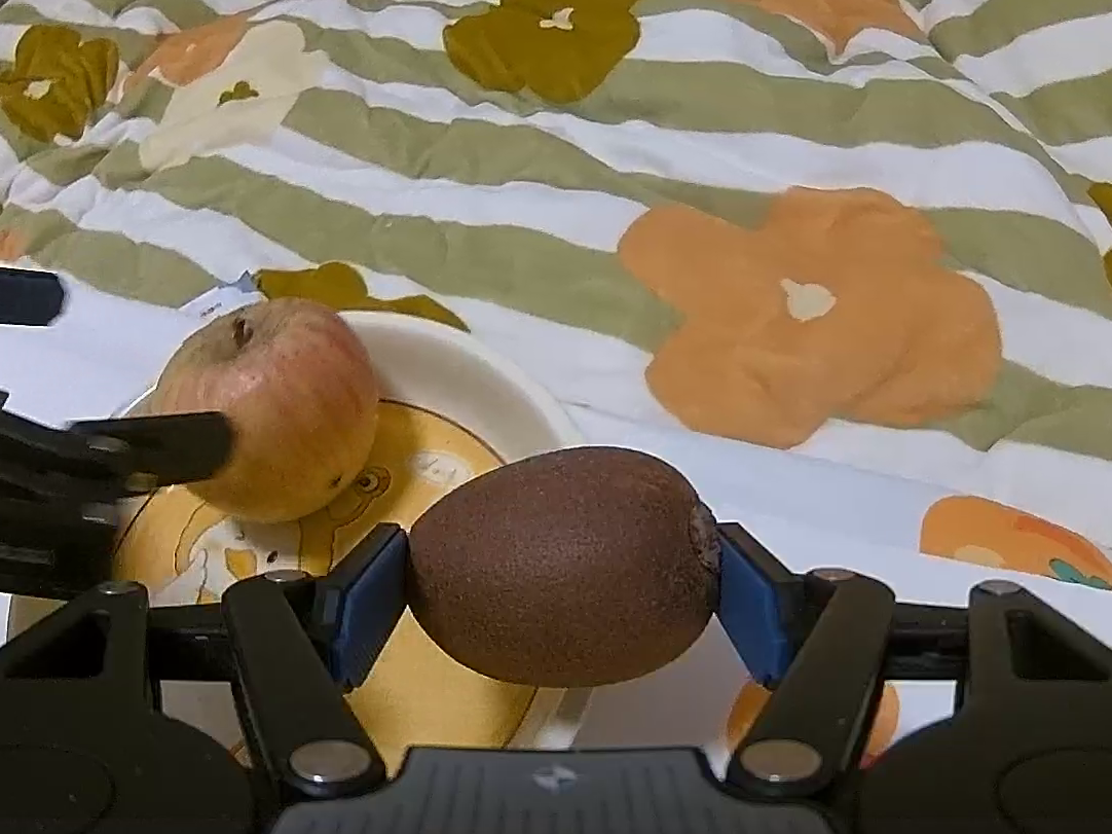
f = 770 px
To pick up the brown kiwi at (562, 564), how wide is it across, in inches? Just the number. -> 2.1
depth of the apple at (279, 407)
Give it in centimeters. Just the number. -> 20.6
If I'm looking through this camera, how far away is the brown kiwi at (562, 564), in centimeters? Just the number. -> 11.9
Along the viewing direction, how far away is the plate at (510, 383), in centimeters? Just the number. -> 23.5
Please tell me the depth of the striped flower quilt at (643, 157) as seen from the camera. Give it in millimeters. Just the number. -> 644
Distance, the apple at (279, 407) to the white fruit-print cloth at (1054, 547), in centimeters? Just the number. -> 25.9
